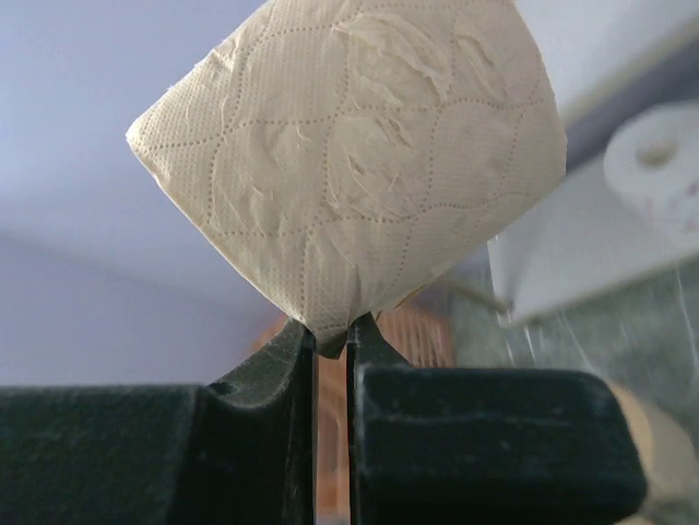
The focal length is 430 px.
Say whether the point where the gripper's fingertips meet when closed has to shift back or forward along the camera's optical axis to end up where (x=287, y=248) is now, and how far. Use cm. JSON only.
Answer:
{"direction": "back", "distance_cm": 3.9}

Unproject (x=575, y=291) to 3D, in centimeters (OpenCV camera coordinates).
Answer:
(29.8, 4.4, 58.6)

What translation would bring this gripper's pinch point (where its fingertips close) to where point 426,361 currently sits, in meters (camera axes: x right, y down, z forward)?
(0.130, 0.171, 0.641)

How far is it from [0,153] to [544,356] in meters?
0.890

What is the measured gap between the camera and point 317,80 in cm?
11.1

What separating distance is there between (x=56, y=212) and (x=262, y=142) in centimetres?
82.1

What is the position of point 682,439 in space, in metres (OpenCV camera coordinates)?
(0.367, 0.203, 0.481)

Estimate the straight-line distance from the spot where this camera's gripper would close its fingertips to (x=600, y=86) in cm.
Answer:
29.1

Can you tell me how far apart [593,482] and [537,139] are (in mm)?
107

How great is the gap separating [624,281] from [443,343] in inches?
13.80

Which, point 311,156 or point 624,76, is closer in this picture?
point 311,156

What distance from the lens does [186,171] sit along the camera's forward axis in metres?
0.110

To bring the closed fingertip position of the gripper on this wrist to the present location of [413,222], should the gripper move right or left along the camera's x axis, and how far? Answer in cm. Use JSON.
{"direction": "right", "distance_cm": 1.8}

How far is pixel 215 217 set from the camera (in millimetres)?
110

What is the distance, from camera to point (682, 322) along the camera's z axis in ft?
1.714

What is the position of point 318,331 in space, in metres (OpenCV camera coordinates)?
(-0.010, 0.019, 0.113)

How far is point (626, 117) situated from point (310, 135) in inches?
26.18

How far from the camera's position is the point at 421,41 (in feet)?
0.362

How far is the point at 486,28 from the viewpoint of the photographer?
113 millimetres

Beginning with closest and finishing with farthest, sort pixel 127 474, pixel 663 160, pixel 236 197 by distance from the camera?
1. pixel 127 474
2. pixel 236 197
3. pixel 663 160

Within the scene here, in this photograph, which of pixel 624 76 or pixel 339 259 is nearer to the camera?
pixel 339 259

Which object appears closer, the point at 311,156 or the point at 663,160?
the point at 311,156

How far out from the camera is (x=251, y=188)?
11.0cm

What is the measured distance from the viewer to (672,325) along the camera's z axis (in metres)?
0.530

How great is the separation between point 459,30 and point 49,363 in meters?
0.871

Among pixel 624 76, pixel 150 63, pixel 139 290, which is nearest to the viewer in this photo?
pixel 624 76

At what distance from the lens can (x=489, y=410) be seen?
0.034 meters
